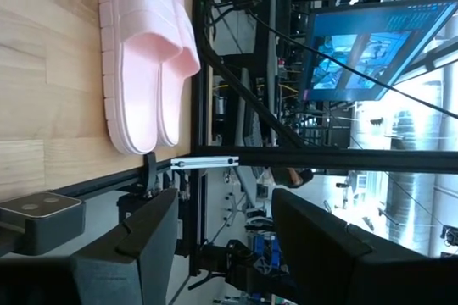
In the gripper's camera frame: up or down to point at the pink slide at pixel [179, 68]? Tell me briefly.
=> Should be up.
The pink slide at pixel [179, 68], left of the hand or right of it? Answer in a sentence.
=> That's left.
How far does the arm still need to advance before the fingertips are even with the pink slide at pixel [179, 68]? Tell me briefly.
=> 33.9 cm from the fingertips.
